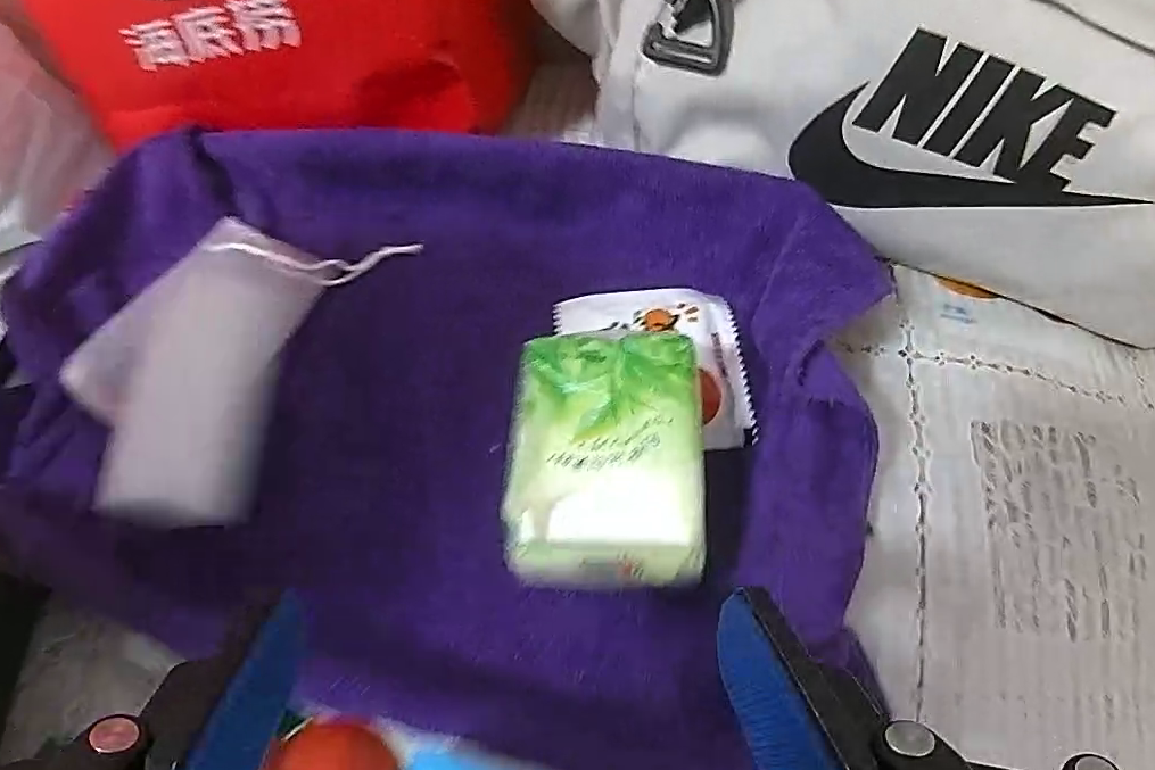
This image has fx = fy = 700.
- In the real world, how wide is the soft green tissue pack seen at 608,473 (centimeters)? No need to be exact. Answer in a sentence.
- To fit around the soft green tissue pack seen at 608,473, the fingers should spread 6 cm.
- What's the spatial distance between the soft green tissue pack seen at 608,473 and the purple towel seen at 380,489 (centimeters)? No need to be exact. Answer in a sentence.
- The estimated distance from the purple towel seen at 380,489 to the soft green tissue pack seen at 608,473 is 8 cm.
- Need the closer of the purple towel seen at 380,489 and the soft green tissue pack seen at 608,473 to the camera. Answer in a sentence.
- From the camera's viewpoint, the closer of the purple towel seen at 380,489 and the soft green tissue pack seen at 608,473 is the soft green tissue pack.
